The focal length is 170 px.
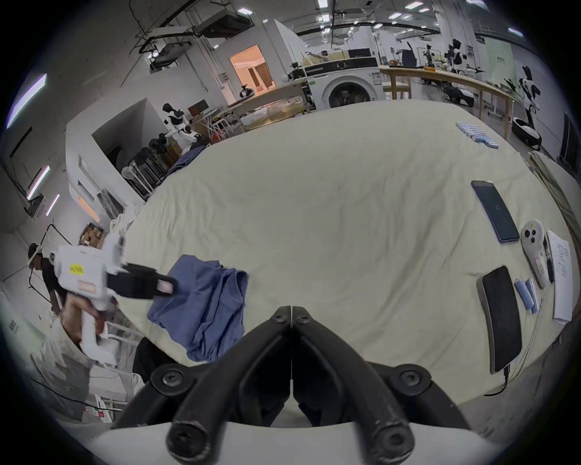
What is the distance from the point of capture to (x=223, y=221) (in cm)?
44.3

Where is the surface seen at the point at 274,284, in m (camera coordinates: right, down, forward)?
(-0.027, 0.089, 0.288)

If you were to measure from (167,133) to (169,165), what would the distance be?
137.8 cm

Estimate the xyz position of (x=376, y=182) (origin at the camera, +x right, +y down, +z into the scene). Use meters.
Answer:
(0.192, -0.112, 0.342)

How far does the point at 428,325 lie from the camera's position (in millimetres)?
162

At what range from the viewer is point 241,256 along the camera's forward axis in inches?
13.72

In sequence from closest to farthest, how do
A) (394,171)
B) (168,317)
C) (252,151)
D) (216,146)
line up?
(168,317) < (394,171) < (252,151) < (216,146)

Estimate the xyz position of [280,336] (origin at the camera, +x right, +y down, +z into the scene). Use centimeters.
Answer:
(-0.5, 5.2, 7.7)

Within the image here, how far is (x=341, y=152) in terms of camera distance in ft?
1.492

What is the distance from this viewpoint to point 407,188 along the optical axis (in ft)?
0.992

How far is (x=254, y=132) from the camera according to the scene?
0.906 meters

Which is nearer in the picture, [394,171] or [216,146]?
[394,171]

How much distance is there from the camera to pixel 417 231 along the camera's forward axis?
0.807 feet

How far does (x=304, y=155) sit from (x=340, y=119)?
325 millimetres

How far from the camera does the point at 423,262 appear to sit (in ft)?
0.699

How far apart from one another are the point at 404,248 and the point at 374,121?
55.7 centimetres

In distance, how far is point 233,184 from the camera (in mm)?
548

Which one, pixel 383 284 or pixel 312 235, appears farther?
pixel 312 235

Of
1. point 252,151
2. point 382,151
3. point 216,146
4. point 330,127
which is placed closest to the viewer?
point 382,151

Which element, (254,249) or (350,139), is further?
(350,139)

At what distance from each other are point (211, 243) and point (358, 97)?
153.4 centimetres

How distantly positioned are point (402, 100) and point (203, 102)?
5945 millimetres

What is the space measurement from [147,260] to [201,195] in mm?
323
